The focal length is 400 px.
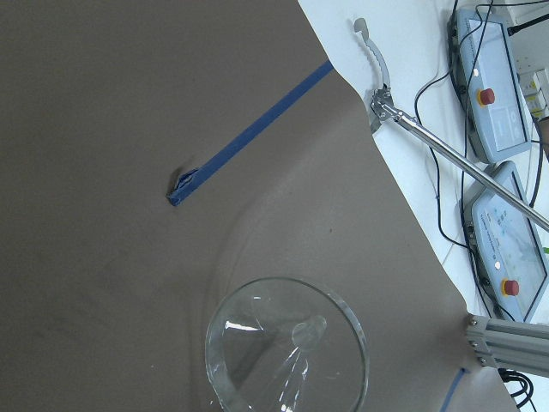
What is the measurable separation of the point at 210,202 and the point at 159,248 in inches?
2.07

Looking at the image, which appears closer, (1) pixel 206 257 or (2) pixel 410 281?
(1) pixel 206 257

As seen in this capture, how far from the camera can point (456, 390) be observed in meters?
0.495

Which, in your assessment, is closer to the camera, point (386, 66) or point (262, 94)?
point (262, 94)

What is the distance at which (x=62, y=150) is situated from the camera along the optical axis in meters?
0.231

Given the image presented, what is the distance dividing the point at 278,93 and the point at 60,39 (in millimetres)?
170

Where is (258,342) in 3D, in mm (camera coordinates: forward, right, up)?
(311, -12, -106)

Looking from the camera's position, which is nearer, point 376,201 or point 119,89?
point 119,89

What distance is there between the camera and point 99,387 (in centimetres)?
23.4

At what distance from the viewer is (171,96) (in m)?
0.284

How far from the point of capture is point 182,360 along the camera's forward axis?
267 millimetres

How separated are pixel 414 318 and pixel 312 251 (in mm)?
176

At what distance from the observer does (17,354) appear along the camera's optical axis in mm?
209

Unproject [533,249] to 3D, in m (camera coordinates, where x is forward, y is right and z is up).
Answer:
(0.816, 0.531, -0.086)

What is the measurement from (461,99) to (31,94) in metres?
0.707

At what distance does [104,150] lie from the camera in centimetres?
24.8

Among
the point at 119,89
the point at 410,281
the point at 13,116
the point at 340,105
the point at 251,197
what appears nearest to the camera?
the point at 13,116

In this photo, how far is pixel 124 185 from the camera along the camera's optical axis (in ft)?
0.829

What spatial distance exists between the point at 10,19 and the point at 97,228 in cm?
12.9

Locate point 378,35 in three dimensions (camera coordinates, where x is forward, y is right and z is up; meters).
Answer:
(0.599, 0.157, 0.259)

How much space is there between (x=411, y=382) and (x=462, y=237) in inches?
13.91

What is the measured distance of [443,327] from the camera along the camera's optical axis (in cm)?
48.4

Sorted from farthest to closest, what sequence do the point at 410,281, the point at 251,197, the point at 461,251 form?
the point at 461,251
the point at 410,281
the point at 251,197
